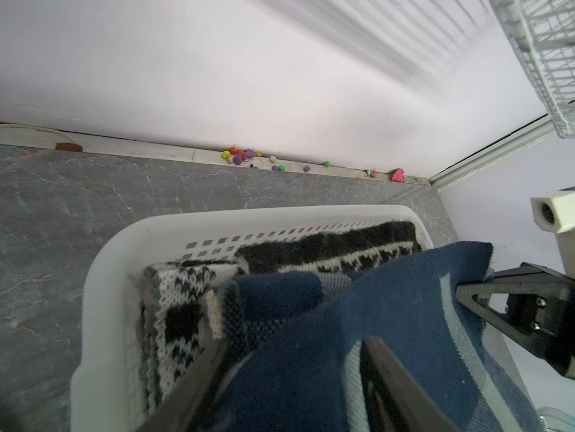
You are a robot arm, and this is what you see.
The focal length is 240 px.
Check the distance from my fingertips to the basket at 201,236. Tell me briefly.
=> Measured at the fingertips, my distance to the basket at 201,236 is 4 inches.
